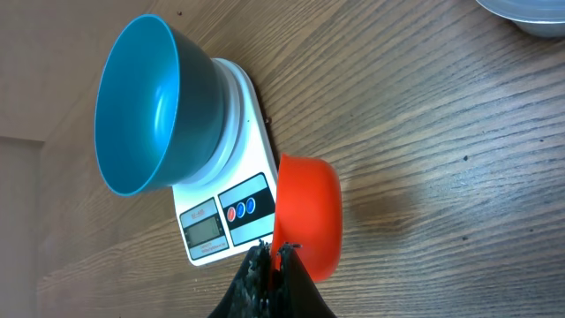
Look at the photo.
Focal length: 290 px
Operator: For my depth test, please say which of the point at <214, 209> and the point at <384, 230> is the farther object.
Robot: point at <214, 209>
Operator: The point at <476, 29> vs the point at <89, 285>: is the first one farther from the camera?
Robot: no
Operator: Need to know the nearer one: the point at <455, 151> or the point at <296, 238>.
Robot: point at <296, 238>
